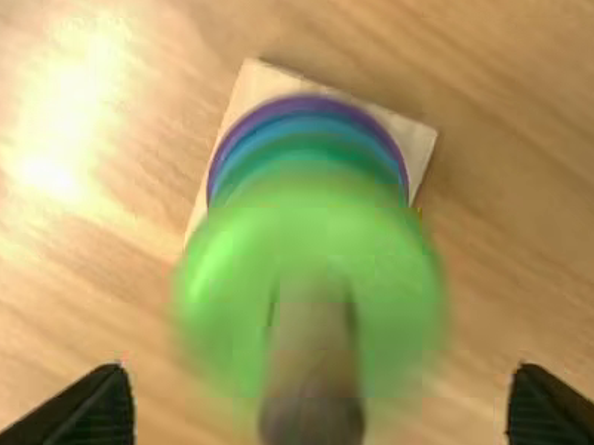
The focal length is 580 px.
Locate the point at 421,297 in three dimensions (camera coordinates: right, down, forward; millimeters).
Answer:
(25, 15, 117)

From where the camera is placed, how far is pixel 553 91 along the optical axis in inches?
9.53

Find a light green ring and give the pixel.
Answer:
[215,289]

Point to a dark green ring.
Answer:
[292,156]

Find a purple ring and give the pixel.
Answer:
(342,106)

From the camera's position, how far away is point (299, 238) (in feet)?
0.37

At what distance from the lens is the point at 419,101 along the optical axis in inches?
9.62

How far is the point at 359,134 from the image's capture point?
181mm

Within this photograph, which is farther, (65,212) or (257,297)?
(65,212)

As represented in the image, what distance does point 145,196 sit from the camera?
257 mm

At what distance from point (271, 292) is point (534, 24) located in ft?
0.61

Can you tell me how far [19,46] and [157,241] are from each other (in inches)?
3.98

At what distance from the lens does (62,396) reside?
81mm

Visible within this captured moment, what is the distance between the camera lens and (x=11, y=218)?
260mm

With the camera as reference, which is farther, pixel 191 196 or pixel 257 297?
pixel 191 196

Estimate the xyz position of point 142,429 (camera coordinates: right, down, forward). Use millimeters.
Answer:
(-74, 99, 285)

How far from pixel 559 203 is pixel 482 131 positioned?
4.9cm

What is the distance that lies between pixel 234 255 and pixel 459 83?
0.17m

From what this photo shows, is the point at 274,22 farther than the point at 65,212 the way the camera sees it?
No

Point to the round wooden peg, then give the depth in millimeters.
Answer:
(308,368), 81 millimeters

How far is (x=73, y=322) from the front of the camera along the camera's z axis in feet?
0.89
